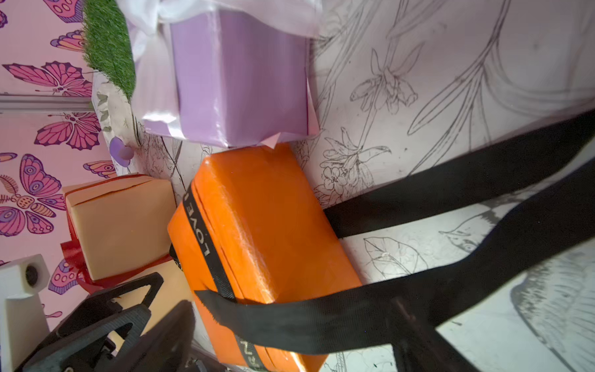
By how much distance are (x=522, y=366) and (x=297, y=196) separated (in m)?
0.156

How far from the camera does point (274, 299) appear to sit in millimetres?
128

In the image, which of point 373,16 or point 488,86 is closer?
point 488,86

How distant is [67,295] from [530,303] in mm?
908

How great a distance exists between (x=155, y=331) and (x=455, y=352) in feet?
0.311

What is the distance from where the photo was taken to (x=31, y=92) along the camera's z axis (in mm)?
609

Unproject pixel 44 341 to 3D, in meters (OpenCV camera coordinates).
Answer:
(-0.223, 0.128, 0.188)

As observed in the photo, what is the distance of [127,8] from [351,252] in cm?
20.8

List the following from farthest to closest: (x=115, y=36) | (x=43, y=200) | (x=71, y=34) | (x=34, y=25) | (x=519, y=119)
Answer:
(x=43, y=200) → (x=71, y=34) → (x=34, y=25) → (x=115, y=36) → (x=519, y=119)

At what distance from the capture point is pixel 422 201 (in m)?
0.140

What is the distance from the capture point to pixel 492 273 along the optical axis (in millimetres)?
122

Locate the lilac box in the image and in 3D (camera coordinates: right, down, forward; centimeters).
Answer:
(239,78), at (-3.2, -5.6, 12.3)

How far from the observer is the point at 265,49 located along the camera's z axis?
13.1cm

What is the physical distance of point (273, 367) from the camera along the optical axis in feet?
0.458

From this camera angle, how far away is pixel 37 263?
21.4 cm

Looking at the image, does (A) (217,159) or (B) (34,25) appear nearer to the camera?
(A) (217,159)

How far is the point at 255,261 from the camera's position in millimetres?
132

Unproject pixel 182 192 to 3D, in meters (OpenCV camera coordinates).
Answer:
(-0.197, 0.010, 0.373)

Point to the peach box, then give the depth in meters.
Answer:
(122, 229), 0.335 meters
